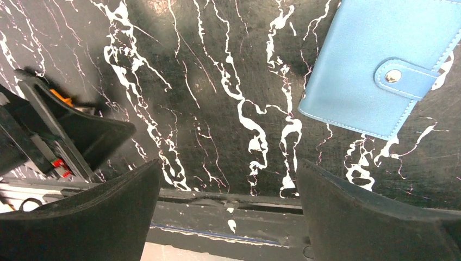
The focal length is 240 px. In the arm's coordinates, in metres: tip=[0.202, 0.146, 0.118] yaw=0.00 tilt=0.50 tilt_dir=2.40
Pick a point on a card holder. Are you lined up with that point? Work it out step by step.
Card holder: pixel (392, 39)
Going straight down, the gripper lands at: (267, 100)
Error right in the picture ≈ 0.087 m
Error up in the picture ≈ 0.067 m
Picture right, in the arm's axes = (cos(yaw), sin(yaw)) = (cos(0.00), sin(0.00)) = (1.000, 0.000)
Picture up, in the arm's axes = (-sin(yaw), cos(yaw)) = (0.000, 1.000)
Move = error right × picture right + error up × picture up = 0.087 × (1.000, 0.000) + 0.067 × (0.000, 1.000) = (0.087, 0.067) m
Target = tip + move = (0.202, 0.146) + (0.087, 0.067) = (0.289, 0.213) m
Distance to move = √(0.087² + 0.067²) = 0.110 m
Lined up (within 0.02 m)? 0.110 ≥ 0.02, so no
